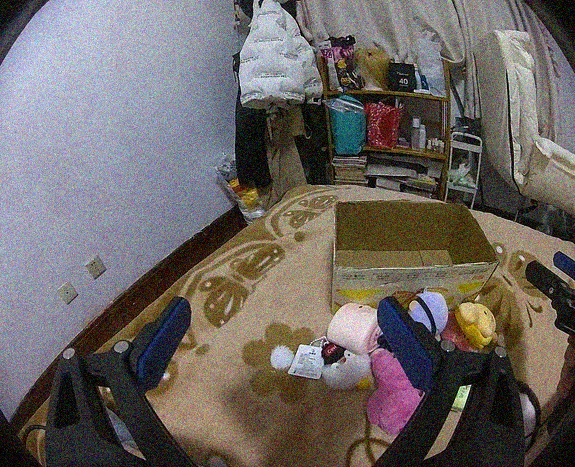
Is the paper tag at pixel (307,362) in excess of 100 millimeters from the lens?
Yes

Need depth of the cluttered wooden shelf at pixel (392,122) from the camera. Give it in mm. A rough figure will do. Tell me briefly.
The camera is 957 millimeters from the cluttered wooden shelf at pixel (392,122).

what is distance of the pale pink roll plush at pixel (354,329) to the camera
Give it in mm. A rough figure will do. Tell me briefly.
About 221 millimeters.

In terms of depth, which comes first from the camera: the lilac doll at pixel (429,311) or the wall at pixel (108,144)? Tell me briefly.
the lilac doll

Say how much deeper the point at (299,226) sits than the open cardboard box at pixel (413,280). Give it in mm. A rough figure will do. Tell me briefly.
Depth difference is 300 millimeters.

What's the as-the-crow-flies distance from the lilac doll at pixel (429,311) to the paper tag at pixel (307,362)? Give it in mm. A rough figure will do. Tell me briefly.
Roughly 166 millimeters in a straight line.

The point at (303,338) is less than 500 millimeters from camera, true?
Yes

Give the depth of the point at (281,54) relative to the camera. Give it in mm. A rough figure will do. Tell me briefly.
Roughly 745 millimeters.

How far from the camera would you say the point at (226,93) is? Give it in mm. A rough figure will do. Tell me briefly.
The camera is 1141 millimeters from the point at (226,93).

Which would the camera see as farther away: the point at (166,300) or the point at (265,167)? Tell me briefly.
The point at (265,167) is further away.

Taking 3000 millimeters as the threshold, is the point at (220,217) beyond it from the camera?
No

